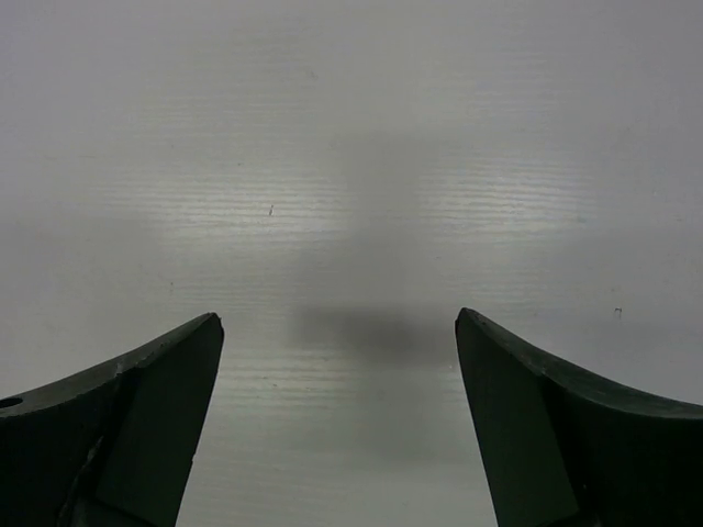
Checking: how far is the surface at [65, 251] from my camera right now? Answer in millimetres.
Around 219 millimetres.

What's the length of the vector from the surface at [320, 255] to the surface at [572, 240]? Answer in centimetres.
Around 11.5 centimetres, point to point.

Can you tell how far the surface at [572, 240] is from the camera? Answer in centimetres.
Somewhere near 19.3 centimetres.

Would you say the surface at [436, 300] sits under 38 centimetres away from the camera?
yes

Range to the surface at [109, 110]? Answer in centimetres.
Around 21.2 centimetres.

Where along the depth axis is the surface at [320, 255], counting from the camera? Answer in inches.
Approximately 8.1 inches.

